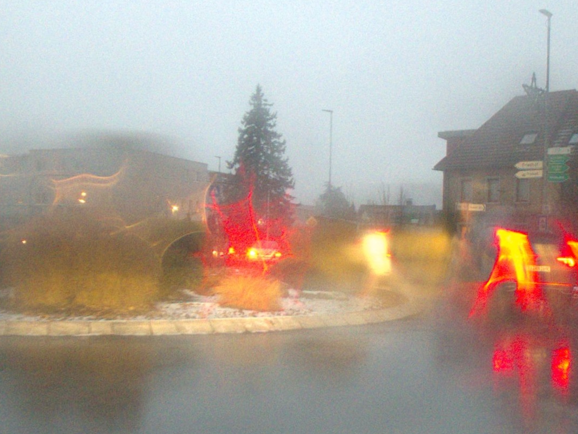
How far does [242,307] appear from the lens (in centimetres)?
1313

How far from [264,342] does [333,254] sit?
5.95 meters

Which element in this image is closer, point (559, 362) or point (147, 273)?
point (147, 273)

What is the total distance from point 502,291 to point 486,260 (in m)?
0.70

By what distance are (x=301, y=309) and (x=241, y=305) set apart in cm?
94

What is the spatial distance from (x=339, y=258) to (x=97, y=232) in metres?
6.88

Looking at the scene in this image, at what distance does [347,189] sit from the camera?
5194 centimetres

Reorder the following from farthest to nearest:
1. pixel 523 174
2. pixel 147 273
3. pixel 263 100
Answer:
pixel 263 100
pixel 523 174
pixel 147 273

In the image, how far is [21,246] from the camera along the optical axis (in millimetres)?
12205

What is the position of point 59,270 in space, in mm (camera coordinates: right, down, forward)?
(-3219, 714, 12169)

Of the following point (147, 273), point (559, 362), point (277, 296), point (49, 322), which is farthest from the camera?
point (559, 362)

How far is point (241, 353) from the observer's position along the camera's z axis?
1316 cm

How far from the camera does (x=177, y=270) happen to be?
1332 cm

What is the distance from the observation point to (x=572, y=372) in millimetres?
17362

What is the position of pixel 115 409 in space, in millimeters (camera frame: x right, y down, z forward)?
(-2449, 2594, 12274)

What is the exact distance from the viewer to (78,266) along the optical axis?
486 inches

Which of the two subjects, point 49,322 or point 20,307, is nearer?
point 49,322

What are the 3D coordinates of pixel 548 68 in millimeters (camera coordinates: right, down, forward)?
(8304, -4521, 27750)

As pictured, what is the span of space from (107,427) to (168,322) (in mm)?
1915

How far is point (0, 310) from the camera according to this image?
11663mm

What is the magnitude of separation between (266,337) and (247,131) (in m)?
67.3

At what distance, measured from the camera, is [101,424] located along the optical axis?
12.2 meters

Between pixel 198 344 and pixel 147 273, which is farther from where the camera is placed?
pixel 147 273
